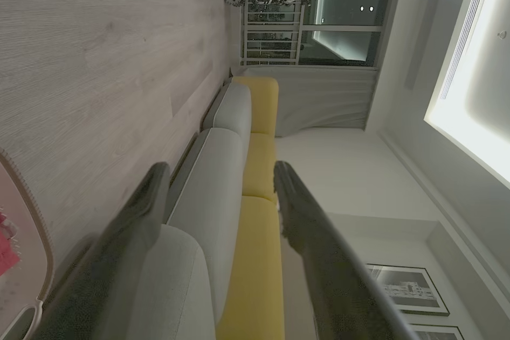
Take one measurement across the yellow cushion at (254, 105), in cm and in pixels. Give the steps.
Real size: about 64.3 cm
Endpoints: (254, 132), (255, 77)
Size in the image = sqrt((255 - 254)^2 + (132 - 77)^2) = 55 px
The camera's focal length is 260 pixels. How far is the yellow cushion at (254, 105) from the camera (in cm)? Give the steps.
Distance = focal length * real size / size in the image = 260 * 64.3 / 55 = 304.0 cm
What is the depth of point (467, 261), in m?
2.013
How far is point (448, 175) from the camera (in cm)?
272.2
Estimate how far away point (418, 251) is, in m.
2.405
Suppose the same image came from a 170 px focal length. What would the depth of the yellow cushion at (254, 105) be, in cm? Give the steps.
Distance = focal length * real size / size in the image = 170 * 64.3 / 55 = 198.7 cm
